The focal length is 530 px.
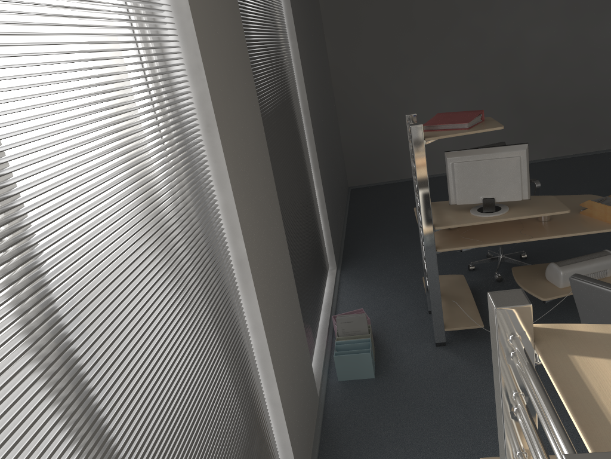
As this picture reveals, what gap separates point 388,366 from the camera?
3.61m

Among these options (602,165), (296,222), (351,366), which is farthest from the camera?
(602,165)

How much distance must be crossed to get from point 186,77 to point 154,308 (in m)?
0.93

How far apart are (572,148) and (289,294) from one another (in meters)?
6.27

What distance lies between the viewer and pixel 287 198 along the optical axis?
3.56 m

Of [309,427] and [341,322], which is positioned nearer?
[309,427]

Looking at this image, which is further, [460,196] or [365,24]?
[365,24]

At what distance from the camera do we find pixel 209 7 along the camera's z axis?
2.11 m

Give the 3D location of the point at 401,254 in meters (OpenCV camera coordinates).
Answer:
(0.97, 0.25, 5.38)

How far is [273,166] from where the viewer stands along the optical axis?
128 inches

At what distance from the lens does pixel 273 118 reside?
344 centimetres

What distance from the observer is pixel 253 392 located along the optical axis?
2236 millimetres

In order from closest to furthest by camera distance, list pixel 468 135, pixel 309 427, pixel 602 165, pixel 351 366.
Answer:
pixel 309 427 → pixel 351 366 → pixel 602 165 → pixel 468 135

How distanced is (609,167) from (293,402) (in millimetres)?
5985

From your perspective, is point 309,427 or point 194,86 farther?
point 309,427

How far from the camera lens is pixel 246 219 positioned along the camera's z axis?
2.25 metres

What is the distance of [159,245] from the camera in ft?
5.00

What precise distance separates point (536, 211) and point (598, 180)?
3736 millimetres

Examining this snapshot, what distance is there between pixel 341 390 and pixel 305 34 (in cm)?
342

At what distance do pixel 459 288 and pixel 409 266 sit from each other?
0.93 m

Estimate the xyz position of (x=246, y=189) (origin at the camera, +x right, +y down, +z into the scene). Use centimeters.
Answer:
(-26, -17, 230)

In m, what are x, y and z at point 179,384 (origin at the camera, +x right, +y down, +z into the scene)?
(-0.37, 0.45, 1.55)

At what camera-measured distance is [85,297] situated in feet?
3.73
